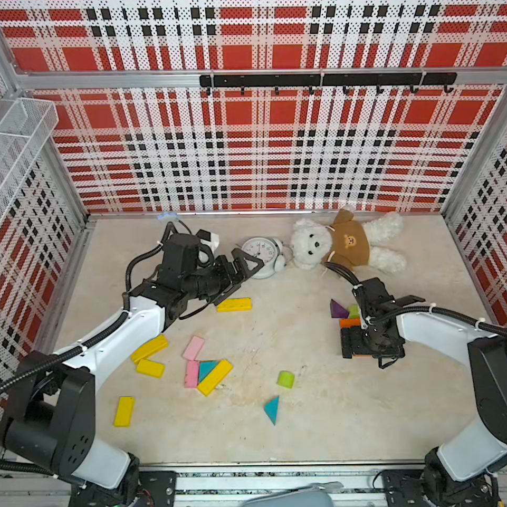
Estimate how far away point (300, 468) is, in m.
0.790
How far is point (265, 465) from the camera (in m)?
0.794
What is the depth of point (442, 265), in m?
1.102
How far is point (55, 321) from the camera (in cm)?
102.1
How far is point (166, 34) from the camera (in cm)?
85.0
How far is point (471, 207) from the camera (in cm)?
116.4
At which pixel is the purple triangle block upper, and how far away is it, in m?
(336, 312), 0.982 m
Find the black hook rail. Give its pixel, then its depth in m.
(414, 80), 0.893 m
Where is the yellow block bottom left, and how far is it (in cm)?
(125, 407), 84.9 cm
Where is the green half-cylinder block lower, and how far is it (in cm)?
(287, 380), 88.9 cm
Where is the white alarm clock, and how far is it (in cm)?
(268, 250), 109.0 cm
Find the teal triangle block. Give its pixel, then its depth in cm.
(272, 407), 84.8 cm
